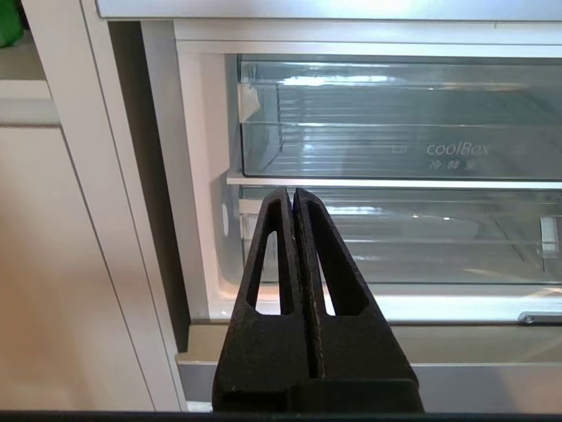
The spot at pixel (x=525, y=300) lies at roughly 51.7cm from the camera.
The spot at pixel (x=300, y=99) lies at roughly 36.5cm from the camera.
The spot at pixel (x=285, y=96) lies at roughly 36.1cm from the camera.
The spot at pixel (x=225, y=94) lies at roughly 34.2cm from the camera.
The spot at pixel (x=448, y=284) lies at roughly 51.1cm from the camera.
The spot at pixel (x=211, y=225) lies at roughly 41.7cm from the camera.
